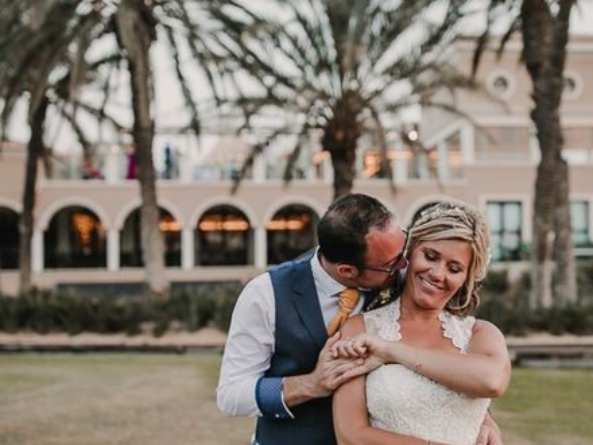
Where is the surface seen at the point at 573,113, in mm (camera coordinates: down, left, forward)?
(-5179, -13207, 36251)

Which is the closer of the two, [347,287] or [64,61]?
[347,287]

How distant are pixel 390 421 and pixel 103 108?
18319mm

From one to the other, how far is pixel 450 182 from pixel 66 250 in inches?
707

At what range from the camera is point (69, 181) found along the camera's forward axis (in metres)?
34.4

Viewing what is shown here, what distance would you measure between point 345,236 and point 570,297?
15.4m

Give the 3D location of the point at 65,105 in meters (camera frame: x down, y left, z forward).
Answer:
(-2.73, 5.40, 18.55)

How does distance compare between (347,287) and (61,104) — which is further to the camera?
(61,104)

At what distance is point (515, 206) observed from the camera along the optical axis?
3525cm

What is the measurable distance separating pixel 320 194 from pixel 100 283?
10317 millimetres

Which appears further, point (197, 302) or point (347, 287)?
point (197, 302)

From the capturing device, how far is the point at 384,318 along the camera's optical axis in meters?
2.51

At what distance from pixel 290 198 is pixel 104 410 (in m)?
26.2

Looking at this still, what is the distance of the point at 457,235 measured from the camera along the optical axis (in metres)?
2.37

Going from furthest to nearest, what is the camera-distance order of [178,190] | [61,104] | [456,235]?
[178,190] > [61,104] > [456,235]

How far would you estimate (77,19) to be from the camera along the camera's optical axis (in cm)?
1734

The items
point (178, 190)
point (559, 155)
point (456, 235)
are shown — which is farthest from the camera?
point (178, 190)

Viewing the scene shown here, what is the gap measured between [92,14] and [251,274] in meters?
17.8

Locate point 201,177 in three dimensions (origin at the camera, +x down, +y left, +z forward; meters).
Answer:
(-2.03, 4.24, 35.12)

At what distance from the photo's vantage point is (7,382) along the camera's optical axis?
11091 mm

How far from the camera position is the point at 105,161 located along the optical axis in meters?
35.3

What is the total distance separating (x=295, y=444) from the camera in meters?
2.56

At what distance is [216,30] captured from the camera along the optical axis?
17829mm
